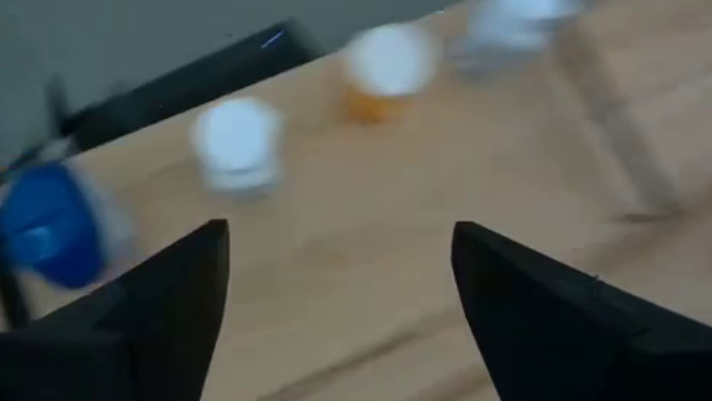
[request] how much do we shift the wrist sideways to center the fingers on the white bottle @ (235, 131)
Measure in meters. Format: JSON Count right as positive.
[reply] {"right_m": -0.047}
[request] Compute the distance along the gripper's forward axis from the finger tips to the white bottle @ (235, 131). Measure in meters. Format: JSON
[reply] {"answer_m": 0.143}
